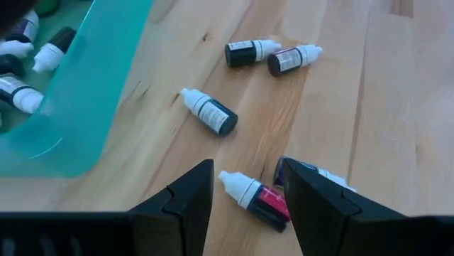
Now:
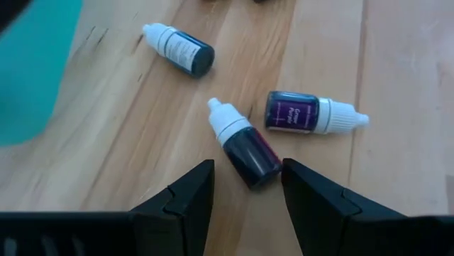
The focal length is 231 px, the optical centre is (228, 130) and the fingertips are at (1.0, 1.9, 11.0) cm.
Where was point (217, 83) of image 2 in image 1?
[237, 143]
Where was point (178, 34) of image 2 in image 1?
[211, 102]
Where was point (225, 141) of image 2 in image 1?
[247, 205]
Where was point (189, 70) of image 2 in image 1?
[217, 132]
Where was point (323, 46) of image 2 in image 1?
[325, 121]
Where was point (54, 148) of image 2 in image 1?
[100, 184]
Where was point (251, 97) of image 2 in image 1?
[264, 157]
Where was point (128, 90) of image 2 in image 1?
[164, 140]
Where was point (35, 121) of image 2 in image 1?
[88, 161]
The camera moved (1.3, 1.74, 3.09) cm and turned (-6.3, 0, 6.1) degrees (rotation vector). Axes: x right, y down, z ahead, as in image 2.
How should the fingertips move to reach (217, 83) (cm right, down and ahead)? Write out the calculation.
Same point in image 1: (237, 143)
Lens distortion: small
With the camera's turn undone = (237, 143) rotated by (6.3, 0, -6.1) degrees = (237, 117)
Shift in y = 117 - 83 = 34 px
Pixels from centre = 117 - 130 = -13 px
Depth = (focal length * move down - pixels from centre * move ahead) / shift = (231 * 1.74 - (-13) * 3.09) / 34 = (401.94 - (-40.17)) / 34 = 442.11 / 34 = 13.0 cm
Right of the camera = (x - centre x) * depth / focal length = (217 - 228) * 13.0 / 231 = -0.6 cm
Down from the camera = (y - centre y) * depth / focal length = (83 - 130) * 13.0 / 231 = -2.6 cm
From the fingertips = (right, down, depth) - fingertips = (-0.6, -2.6, 13.0) - (1.0, 1.9, 11.0) = (-1.6, -4.5, 2.0) cm
Would the fingertips close on that exact spot? no
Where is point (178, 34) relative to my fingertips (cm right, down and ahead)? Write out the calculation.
Same point in image 1: (211, 102)
Lens distortion: small
With the camera's turn undone = (211, 102) rotated by (6.3, 0, -6.1) degrees = (206, 78)
Shift in y = 78 - 34 = 44 px
Pixels from centre = 78 - 130 = -52 px
Depth = (focal length * move down - pixels from centre * move ahead) / shift = (231 * 1.74 - (-52) * 3.09) / 44 = (401.94 - (-160.68)) / 44 = 562.62 / 44 = 12.8 cm
Right of the camera = (x - centre x) * depth / focal length = (178 - 228) * 12.8 / 231 = -2.8 cm
Down from the camera = (y - centre y) * depth / focal length = (34 - 130) * 12.8 / 231 = -5.3 cm
From the fingertips = (right, down, depth) - fingertips = (-2.8, -5.3, 12.8) - (1.0, 1.9, 11.0) = (-3.8, -7.2, 1.8) cm
Would the fingertips close on that exact spot? no
